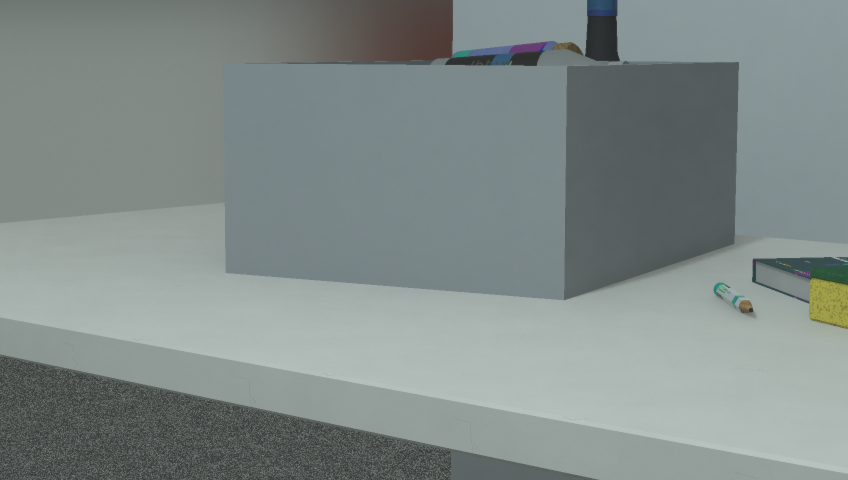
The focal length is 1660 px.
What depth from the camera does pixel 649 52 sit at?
2.07 m

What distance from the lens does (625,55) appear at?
209.0 centimetres

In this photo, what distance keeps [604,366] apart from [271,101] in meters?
0.46

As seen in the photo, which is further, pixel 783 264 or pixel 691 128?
pixel 691 128

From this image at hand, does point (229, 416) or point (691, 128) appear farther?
point (229, 416)

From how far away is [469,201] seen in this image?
1244 mm

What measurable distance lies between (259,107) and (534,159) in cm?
24.3

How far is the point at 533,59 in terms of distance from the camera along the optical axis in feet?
4.63

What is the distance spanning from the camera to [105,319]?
1.13 m

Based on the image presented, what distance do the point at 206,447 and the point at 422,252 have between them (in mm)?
3081

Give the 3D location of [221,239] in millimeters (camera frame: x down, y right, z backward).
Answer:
(0, -194, -1591)

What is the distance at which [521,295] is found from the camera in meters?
1.23

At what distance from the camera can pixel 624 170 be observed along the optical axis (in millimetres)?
1306

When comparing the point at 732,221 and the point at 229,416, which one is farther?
the point at 229,416

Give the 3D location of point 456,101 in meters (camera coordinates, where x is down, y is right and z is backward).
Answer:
(-0.103, 0.024, -1.241)

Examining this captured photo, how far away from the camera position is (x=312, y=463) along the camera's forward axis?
4093 millimetres

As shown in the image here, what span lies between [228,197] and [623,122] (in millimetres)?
323
